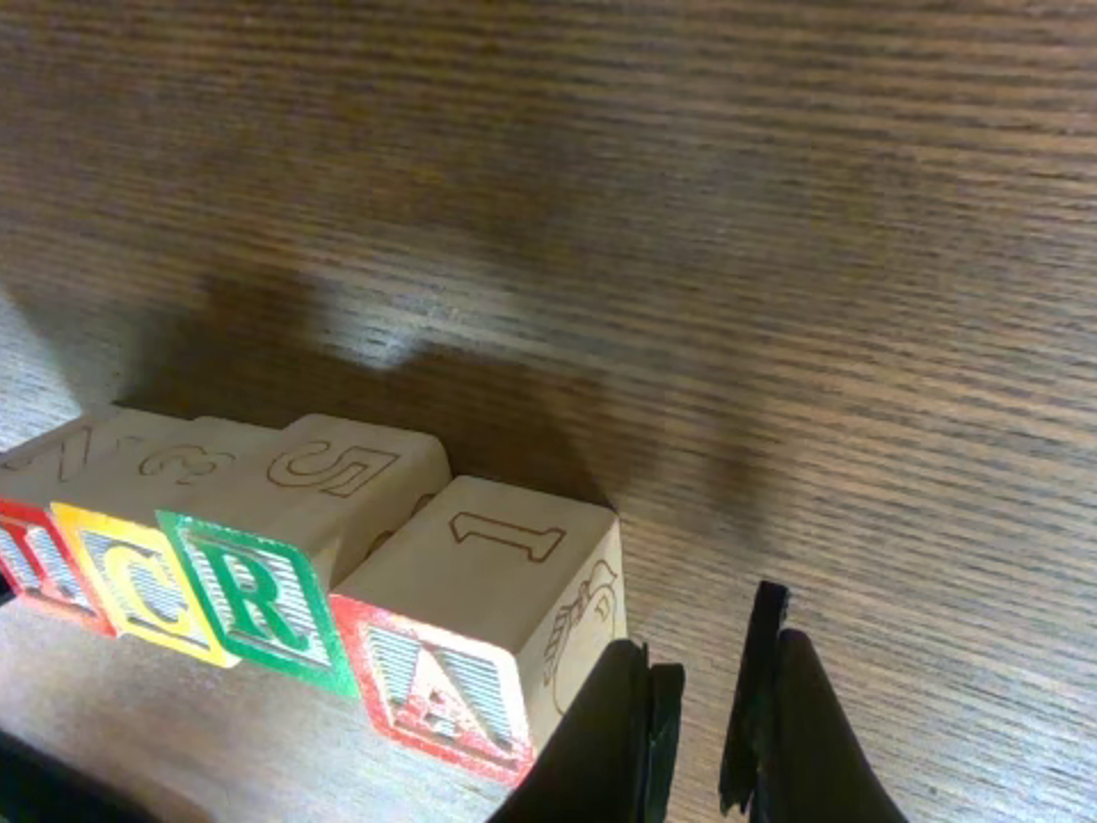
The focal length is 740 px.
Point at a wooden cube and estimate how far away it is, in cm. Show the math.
Pixel: (154, 476)
Edge pixels: (135, 635), (170, 430)
Apparent size = √((170 − 135)² + (635 − 430)²) = 208 px
Actual size ≈ 3.7 cm
Distance from the camera = focal length × actual size ÷ apparent size = 740 × 3.7 ÷ 208 = 13.2 cm
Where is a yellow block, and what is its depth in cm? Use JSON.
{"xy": [119, 547], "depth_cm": 11.9}
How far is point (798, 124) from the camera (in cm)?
7.9
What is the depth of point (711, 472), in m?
0.10
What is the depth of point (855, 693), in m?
0.12
